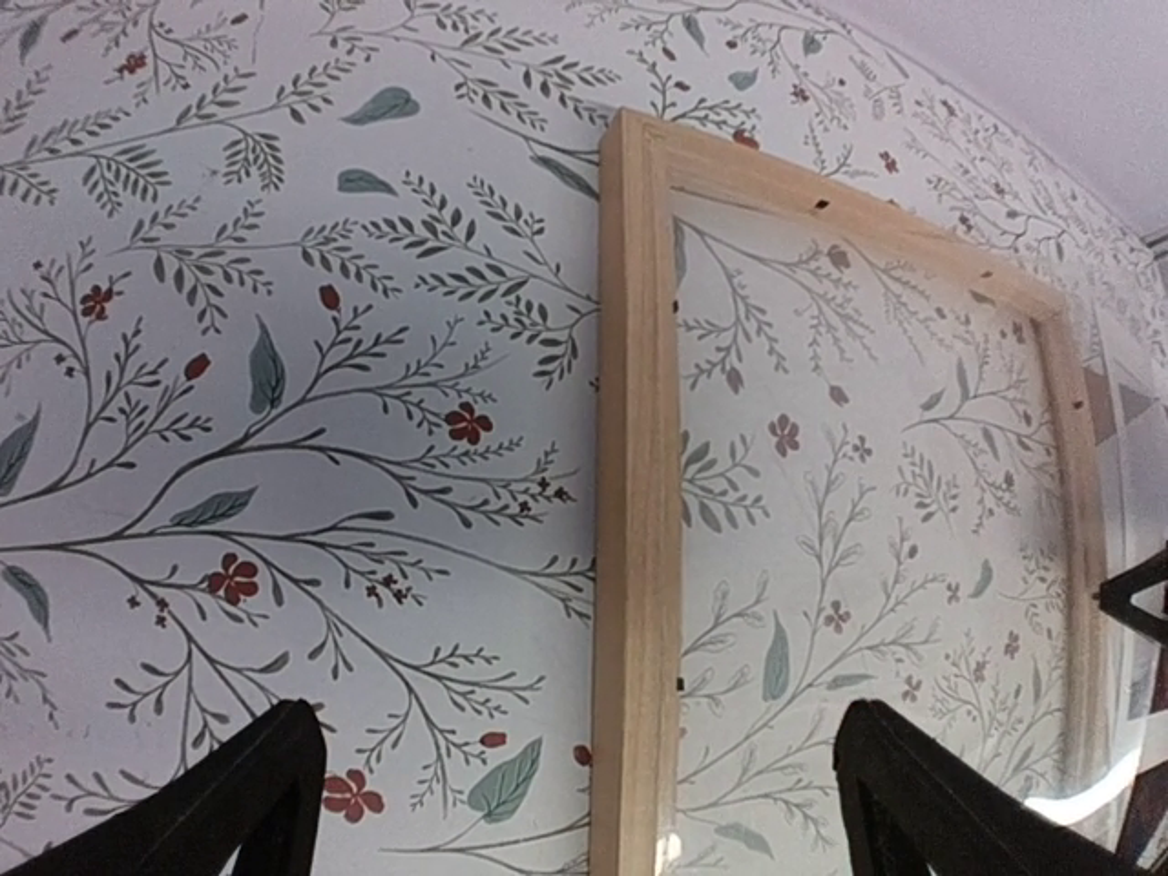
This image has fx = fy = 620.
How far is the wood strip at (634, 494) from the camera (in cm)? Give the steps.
True size ≈ 2.6 cm
Edges: (599, 494), (679, 495)
Apparent size = √((679 − 599)² + (495 − 494)²) = 80 px
Depth = focal length × true size ÷ apparent size = 620 × 2.6 ÷ 80 = 20.1 cm
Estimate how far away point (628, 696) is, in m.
0.172
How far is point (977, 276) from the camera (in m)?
0.295
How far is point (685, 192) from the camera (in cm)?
25.7
